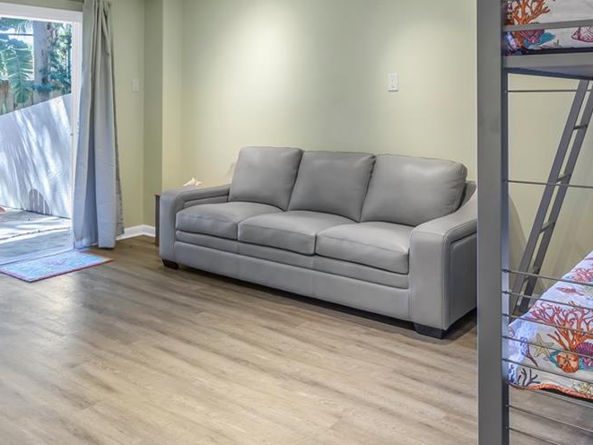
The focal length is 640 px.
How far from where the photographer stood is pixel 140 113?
6.13 m

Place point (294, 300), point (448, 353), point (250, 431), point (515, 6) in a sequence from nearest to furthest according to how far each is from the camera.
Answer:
point (515, 6) < point (250, 431) < point (448, 353) < point (294, 300)

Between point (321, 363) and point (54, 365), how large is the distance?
141 cm

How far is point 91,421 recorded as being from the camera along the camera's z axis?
285 centimetres

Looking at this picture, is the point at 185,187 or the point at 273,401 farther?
the point at 185,187

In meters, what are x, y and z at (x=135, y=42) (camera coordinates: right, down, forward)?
(-1.60, -1.77, 5.96)

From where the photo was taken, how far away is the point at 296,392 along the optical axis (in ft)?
10.6

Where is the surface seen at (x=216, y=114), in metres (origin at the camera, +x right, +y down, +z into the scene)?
(-0.77, -1.03, 5.92)

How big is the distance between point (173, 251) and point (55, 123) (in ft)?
9.34

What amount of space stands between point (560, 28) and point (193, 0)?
180 inches

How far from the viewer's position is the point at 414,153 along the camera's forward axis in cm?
482

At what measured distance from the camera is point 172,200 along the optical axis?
5.19 meters

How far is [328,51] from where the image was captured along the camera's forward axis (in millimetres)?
5112

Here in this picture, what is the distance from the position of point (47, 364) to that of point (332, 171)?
2.52 meters

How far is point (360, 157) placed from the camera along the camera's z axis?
4931mm

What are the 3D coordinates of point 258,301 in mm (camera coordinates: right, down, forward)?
(-289, 528, 4584)

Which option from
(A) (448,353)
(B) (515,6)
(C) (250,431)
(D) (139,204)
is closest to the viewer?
(B) (515,6)

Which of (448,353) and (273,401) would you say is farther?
(448,353)

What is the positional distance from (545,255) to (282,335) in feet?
5.39

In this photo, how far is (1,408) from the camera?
2908 millimetres

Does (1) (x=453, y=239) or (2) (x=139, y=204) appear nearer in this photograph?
(1) (x=453, y=239)

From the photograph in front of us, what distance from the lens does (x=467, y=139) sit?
4.55 meters

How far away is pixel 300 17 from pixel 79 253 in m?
2.85
